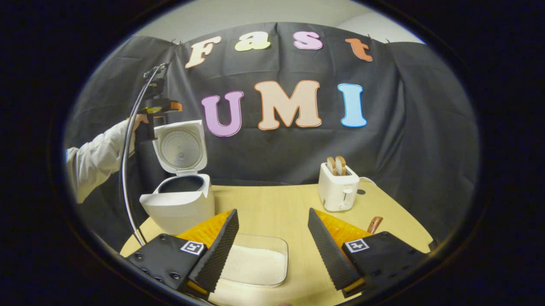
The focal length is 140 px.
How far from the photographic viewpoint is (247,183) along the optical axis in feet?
2.918

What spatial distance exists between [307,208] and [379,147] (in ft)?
2.187

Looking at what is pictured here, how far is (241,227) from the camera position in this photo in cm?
43.2

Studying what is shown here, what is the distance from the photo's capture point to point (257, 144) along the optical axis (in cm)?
80.9

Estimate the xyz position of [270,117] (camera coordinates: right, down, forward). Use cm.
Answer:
(-1.2, -22.4, 75.3)

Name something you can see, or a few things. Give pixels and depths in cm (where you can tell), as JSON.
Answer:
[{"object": "wooden table", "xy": [273, 204], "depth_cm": 57.8}, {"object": "brown wooden handle", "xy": [375, 223]}, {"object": "white sleeve", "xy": [94, 159]}, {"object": "white toaster", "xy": [338, 187], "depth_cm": 45.2}, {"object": "white rice cooker", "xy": [178, 204], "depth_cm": 28.2}]

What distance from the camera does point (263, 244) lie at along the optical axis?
337mm

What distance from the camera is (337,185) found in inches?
17.78

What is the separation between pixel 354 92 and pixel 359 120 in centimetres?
20.5

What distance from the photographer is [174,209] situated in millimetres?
279

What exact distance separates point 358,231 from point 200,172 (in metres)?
0.999

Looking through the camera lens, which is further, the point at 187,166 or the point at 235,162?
the point at 235,162

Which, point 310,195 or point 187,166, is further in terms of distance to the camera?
point 310,195

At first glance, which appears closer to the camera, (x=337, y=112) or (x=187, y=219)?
(x=187, y=219)

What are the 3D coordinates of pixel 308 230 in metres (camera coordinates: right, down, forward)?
(0.126, 0.311, 0.403)

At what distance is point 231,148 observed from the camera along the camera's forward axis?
832 millimetres

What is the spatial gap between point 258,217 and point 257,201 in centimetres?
11.3

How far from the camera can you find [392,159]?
694 millimetres
